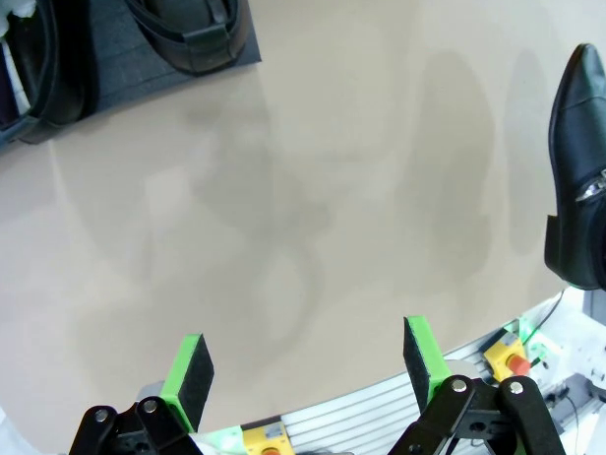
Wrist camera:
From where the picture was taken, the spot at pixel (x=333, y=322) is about 39.6cm away.
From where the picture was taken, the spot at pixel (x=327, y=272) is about 38.2cm away.
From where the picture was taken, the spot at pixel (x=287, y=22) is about 32.0cm away.
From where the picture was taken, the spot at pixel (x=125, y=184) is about 32.0cm away.
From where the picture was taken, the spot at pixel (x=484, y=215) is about 41.3cm away.
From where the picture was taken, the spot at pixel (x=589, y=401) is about 76.1cm away.
